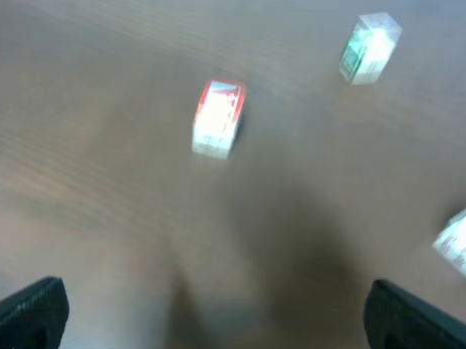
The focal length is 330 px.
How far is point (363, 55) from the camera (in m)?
0.303
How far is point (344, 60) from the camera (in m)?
0.326
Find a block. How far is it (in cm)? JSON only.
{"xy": [216, 123], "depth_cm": 23.4}
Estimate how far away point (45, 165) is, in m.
0.238
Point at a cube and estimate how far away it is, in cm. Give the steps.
Location: (377, 29)
Opposite edges: (349, 40), (389, 57)
Size in pixels = √((389 − 349)² + (57 − 40)²) = 43 px
Actual size ≈ 4.0 cm
Depth = focal length × actual size / size in pixels = 330 × 4.0 / 43 = 30.7 cm
